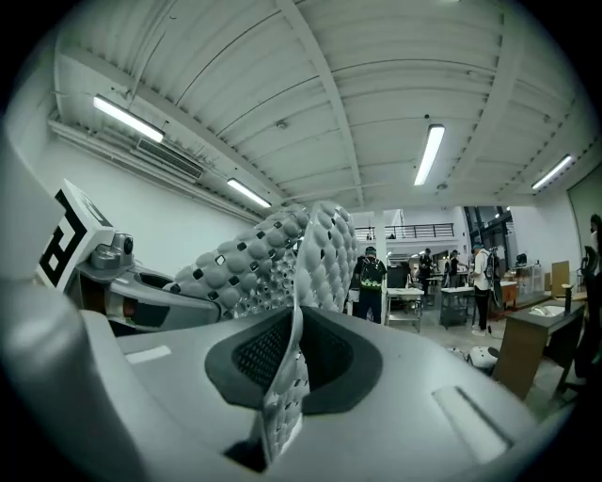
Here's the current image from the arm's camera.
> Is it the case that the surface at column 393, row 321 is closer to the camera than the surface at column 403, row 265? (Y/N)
Y
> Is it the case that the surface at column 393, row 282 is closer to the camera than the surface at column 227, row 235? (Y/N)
Y
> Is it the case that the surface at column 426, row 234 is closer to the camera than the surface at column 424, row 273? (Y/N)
N
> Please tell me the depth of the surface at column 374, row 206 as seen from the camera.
2.99 m
